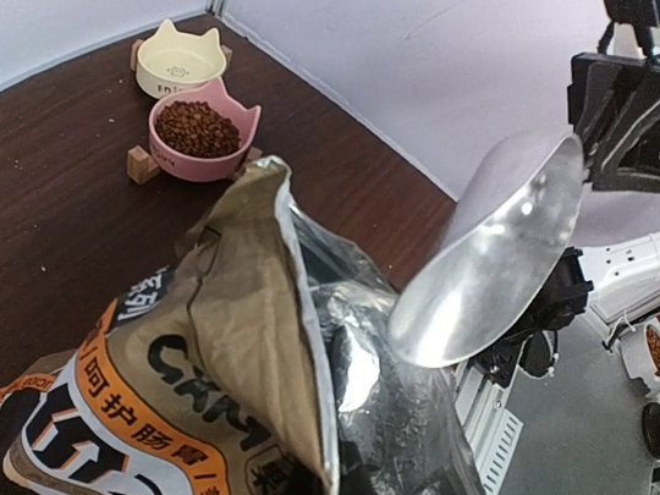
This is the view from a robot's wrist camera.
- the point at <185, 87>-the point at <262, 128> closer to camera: the point at <185, 87>
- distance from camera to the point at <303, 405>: 76 millimeters
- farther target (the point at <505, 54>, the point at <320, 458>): the point at <505, 54>
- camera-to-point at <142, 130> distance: 482 millimeters
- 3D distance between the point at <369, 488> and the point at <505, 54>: 628 millimeters
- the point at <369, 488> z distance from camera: 70 millimeters
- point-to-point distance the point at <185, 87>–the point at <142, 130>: 79 millimeters
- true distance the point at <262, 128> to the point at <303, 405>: 536 millimeters
